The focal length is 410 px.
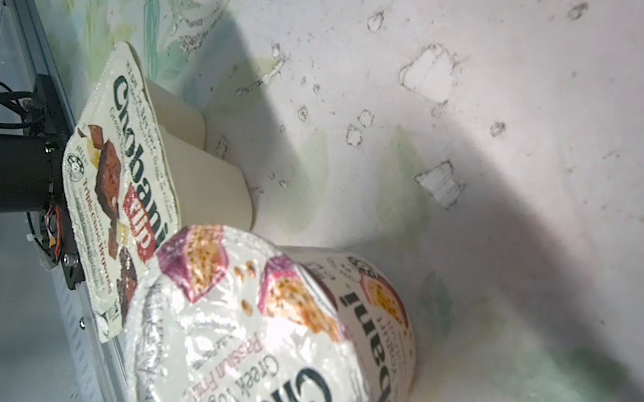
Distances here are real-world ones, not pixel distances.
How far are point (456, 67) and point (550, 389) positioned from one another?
0.305 feet

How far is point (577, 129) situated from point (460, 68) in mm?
40

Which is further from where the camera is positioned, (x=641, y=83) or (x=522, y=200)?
(x=522, y=200)

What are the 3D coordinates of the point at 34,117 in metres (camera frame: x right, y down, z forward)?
(-0.257, -0.070, 0.392)

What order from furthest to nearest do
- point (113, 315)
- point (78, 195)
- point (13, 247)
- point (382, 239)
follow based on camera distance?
point (13, 247) → point (78, 195) → point (113, 315) → point (382, 239)

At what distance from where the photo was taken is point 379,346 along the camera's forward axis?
0.104 metres

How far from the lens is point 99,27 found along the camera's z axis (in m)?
0.336

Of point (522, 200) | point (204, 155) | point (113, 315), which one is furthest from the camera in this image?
point (113, 315)

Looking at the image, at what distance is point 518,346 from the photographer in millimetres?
116

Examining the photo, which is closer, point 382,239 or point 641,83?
point 641,83

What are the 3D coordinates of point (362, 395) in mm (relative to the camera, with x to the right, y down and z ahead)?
(10, 40, 91)

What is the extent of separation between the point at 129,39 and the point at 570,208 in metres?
0.300

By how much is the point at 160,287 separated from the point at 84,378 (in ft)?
1.014

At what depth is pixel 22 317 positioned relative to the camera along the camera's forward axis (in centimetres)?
50.5

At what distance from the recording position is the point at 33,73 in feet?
1.495

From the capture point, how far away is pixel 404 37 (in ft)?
0.461

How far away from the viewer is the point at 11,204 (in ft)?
1.160

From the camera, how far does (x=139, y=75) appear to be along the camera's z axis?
18.5 centimetres

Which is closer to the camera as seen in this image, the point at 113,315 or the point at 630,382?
the point at 630,382

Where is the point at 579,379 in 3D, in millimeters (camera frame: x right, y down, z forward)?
(69, 45, 105)

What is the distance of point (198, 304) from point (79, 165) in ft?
0.551

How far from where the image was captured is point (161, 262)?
4.77 inches

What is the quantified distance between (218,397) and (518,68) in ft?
0.397
